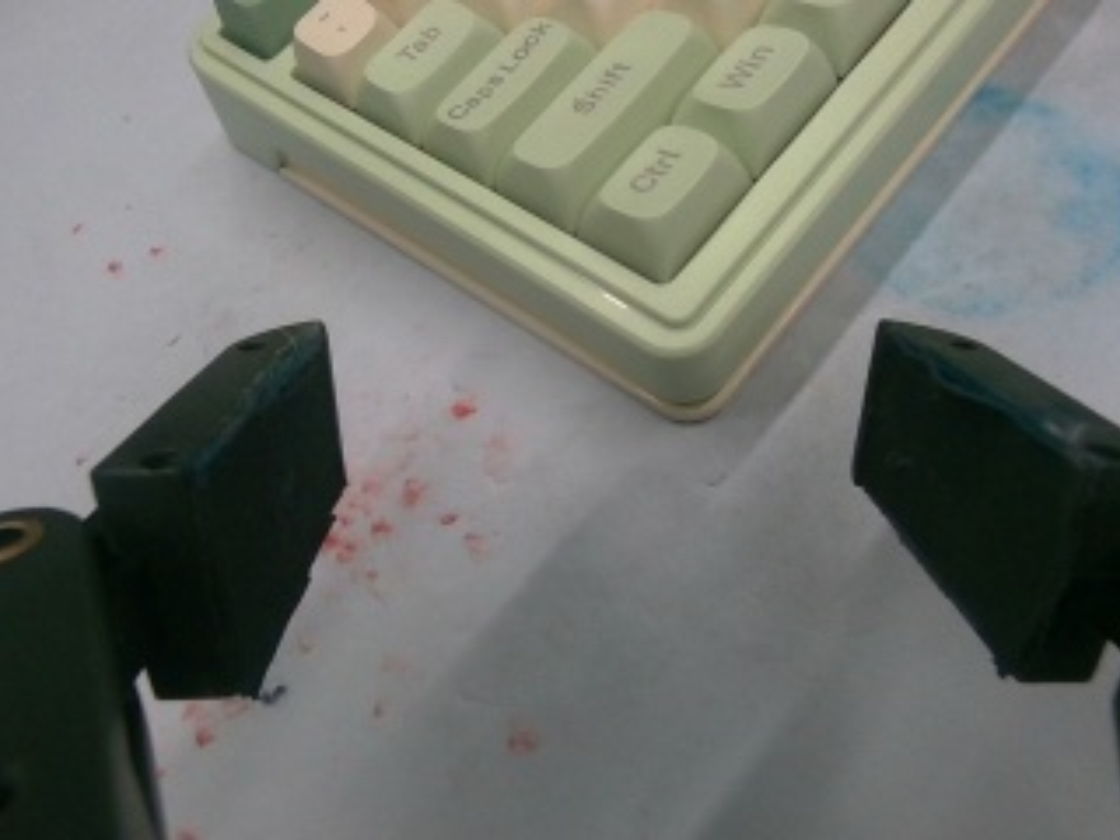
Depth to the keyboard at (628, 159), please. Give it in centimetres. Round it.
around 12 centimeters
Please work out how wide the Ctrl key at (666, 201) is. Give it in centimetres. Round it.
around 2 centimeters
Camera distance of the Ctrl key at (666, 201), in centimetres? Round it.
around 11 centimeters
